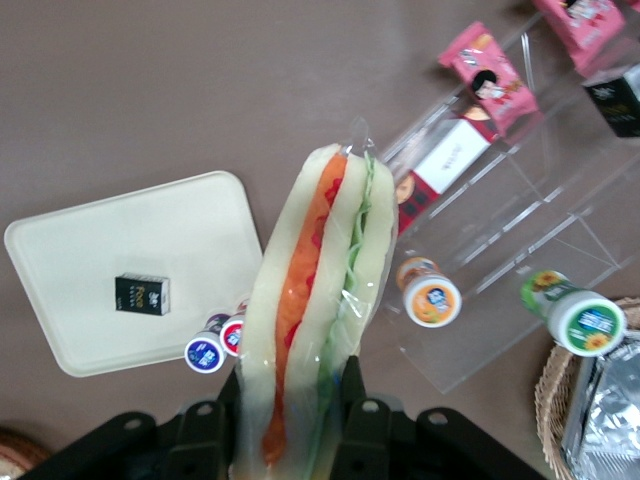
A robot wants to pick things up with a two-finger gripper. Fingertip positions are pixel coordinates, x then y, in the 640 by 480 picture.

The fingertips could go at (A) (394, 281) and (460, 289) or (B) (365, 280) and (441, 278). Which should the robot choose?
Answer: A

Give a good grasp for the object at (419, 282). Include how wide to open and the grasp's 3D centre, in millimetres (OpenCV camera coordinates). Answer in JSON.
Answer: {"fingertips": [[395, 306], [459, 275]], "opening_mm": 76, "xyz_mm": [111, 55, 418]}

